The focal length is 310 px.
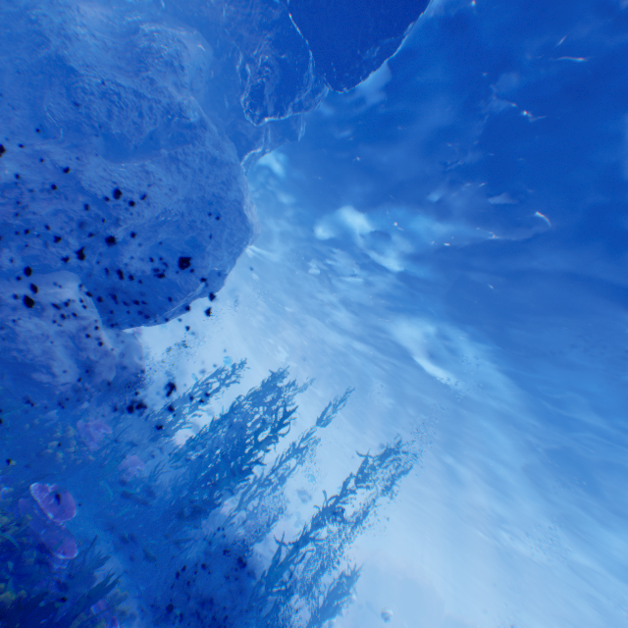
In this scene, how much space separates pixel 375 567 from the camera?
2967 cm

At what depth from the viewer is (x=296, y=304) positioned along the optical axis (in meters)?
23.1

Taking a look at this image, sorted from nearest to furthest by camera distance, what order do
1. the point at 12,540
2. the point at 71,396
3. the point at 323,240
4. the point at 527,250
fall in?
1. the point at 12,540
2. the point at 71,396
3. the point at 527,250
4. the point at 323,240

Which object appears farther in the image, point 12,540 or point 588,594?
point 588,594

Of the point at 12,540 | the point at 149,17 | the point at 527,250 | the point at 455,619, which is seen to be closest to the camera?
the point at 12,540

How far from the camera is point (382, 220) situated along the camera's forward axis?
12.2m

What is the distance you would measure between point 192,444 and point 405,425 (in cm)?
1617

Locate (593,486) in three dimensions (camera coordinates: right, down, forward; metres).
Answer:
(11.19, 6.90, 12.59)

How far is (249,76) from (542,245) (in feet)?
31.6

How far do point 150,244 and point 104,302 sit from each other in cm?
271

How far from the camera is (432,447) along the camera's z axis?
833 inches

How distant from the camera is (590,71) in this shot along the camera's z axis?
6062mm

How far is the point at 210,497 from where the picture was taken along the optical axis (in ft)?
28.2

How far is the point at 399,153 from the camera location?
9961 mm

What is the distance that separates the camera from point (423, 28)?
7.57 metres

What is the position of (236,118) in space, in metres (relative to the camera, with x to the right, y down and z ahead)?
(-2.64, -6.70, 10.74)

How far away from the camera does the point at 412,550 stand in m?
47.7

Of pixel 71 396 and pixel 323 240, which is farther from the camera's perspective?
pixel 323 240

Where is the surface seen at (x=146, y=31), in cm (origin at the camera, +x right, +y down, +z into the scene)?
(-485, -817, 909)

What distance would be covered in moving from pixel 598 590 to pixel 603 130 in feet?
76.6

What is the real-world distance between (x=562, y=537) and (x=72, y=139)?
26541mm

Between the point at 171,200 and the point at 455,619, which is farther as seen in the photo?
the point at 455,619

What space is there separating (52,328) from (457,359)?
47.3 ft
